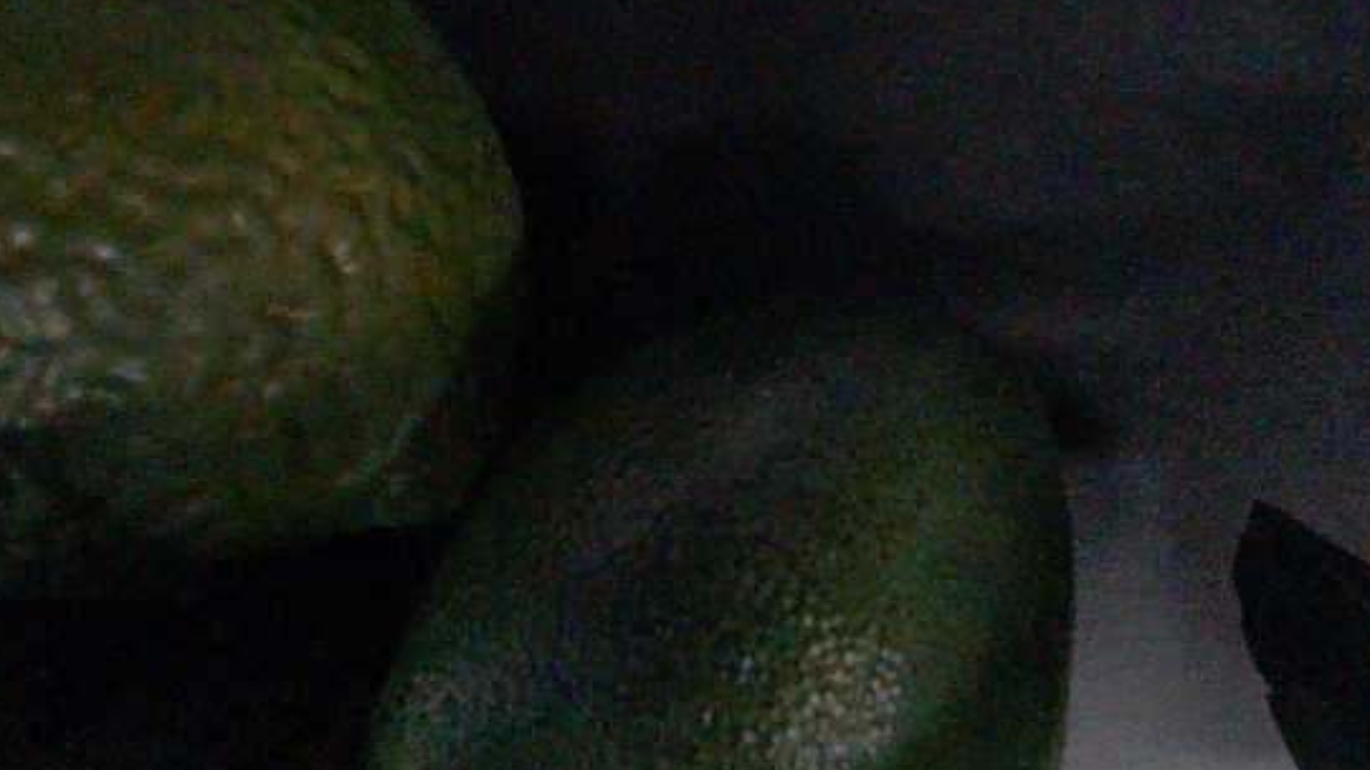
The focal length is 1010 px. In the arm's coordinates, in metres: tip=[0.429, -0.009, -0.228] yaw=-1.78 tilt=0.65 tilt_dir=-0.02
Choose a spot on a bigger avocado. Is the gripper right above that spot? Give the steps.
Bigger avocado: at (155, 168)
Where the gripper would land: (794, 534)
Offset right in the image ≈ -0.039 m
Offset up in the image ≈ 0.026 m
Image right, in the arm's axes = (cos(yaw), sin(yaw)) = (cos(-1.78), sin(-1.78)) = (-0.208, -0.978)
Image up, in the arm's axes = (-sin(yaw), cos(yaw)) = (0.978, -0.208)
Move = offset right × image right + offset up × image up = -0.039 × (-0.208, -0.978) + 0.026 × (0.978, -0.208) = (0.034, 0.033) m
Target = tip + move = (0.429, -0.009) + (0.034, 0.033) = (0.463, 0.024) m
Distance to move = √(0.034² + 0.033²) = 0.047 m
Lined up (within 0.02 m)? 0.047 ≥ 0.02, so no
